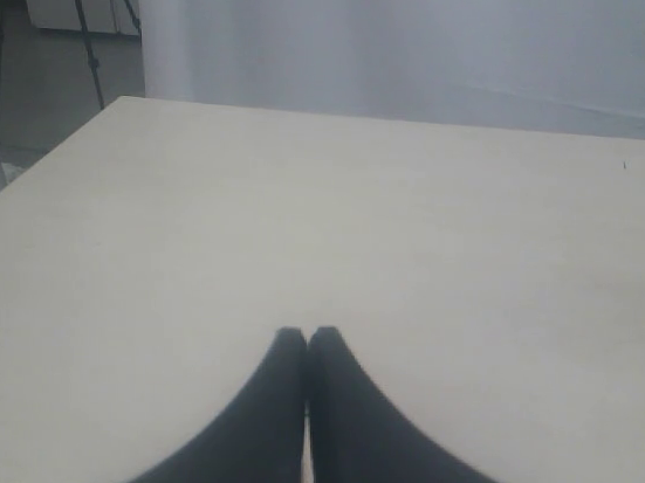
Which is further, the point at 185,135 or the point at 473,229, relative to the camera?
the point at 185,135

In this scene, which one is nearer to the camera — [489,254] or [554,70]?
[489,254]

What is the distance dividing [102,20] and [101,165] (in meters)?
2.774

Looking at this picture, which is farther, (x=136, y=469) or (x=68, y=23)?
(x=68, y=23)

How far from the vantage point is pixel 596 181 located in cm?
54.5

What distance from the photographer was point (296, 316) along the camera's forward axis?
1.277 feet

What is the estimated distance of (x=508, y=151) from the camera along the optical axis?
597 mm

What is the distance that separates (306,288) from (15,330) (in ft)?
0.628

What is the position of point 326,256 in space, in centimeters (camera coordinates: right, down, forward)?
(0.3, 1.2, 44.3)

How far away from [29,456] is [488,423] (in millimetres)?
243

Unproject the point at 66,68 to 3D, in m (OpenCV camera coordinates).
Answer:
(-1.245, -0.842, 2.779)

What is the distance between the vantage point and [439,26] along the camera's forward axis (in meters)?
0.870

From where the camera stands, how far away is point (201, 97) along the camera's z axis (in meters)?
0.964

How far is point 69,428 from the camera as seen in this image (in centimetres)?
31.5

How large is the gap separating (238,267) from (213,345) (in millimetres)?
80

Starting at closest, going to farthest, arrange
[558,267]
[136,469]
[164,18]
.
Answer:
[136,469] → [558,267] → [164,18]

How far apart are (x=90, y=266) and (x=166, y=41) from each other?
22.01 inches

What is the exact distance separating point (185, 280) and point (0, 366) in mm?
125

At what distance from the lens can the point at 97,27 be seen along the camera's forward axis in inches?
116.71

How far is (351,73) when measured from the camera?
36.49 inches

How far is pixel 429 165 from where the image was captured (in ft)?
1.874

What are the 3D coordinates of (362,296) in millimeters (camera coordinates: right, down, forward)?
(28, 39, 406)

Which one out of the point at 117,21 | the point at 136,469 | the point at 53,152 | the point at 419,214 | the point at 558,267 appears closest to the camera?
the point at 136,469
